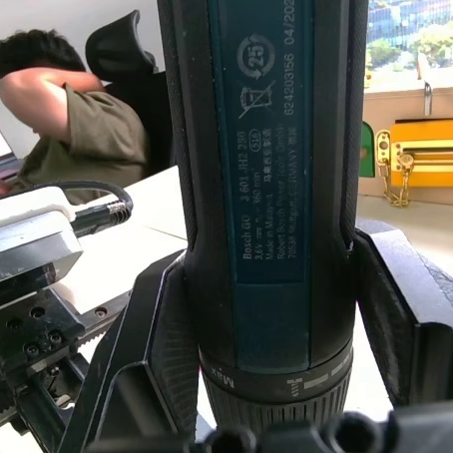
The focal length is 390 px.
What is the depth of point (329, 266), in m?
0.075
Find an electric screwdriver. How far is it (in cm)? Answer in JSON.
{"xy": [264, 74], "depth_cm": 6.2}
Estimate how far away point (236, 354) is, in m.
0.082
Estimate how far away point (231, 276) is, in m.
0.074
